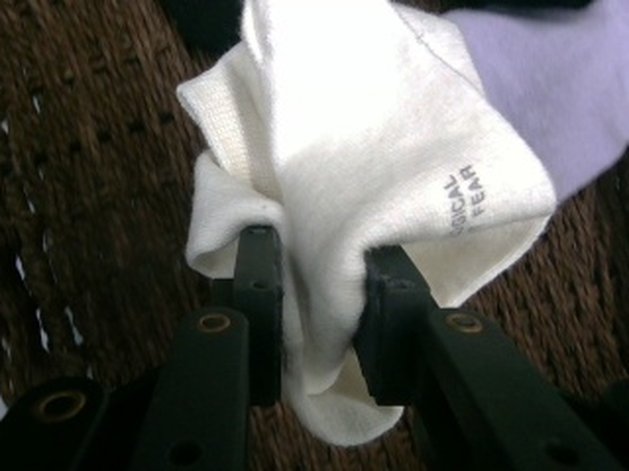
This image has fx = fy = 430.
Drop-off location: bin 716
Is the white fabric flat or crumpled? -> It is crumpled and bunched up.
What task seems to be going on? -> Picking up or placing clothing
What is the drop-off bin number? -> The drop-off bin number is 716.
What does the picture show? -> A dark gripper holds a piece of white fabric with small printed text above a brown woven surface, with a lilac fabric item nearby.
If I'm looking through this camera, how far away is the lilac cloth at (571, 87) (m)? Roughly is fine. Just the number. -> 0.15
